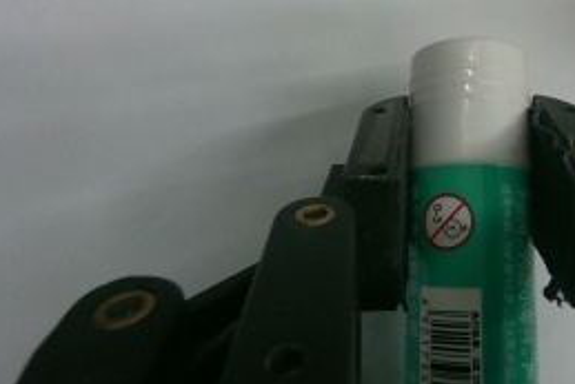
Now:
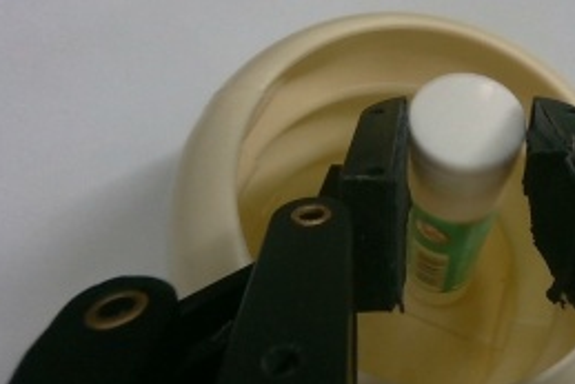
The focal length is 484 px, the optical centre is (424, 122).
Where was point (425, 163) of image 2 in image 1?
moved
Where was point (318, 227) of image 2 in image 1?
on the gripper
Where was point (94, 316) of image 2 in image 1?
on the gripper
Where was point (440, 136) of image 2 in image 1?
moved
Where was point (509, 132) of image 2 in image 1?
moved
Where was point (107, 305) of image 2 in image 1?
on the gripper
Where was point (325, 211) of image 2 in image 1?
on the gripper
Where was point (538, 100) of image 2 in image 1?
on the gripper
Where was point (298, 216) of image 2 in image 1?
on the gripper
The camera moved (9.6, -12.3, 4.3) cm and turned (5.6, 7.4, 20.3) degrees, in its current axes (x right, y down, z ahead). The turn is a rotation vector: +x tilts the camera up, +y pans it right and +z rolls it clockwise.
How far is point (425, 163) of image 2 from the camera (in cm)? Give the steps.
Match in image 1: it moved, so can't triangulate
Estimated depth ~ 9.3 cm
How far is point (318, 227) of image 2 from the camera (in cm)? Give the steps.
Match in image 1: it moves with the camera, so can't triangulate
Estimated depth ~ 6.9 cm
